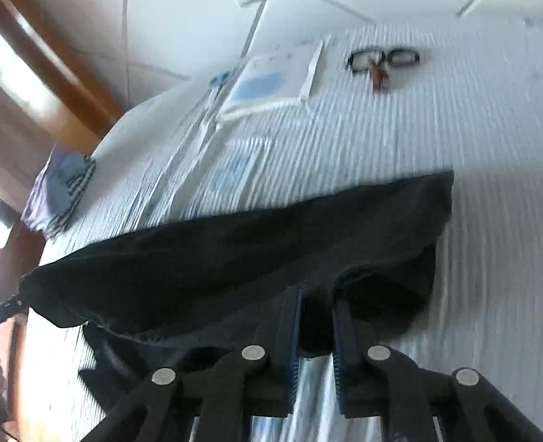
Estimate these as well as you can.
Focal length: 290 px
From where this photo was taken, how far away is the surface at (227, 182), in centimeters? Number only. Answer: 40.1
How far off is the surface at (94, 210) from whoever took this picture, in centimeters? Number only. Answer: 61.5
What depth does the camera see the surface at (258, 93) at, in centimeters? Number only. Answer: 46.0
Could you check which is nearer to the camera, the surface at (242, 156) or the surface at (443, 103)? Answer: surface at (443, 103)
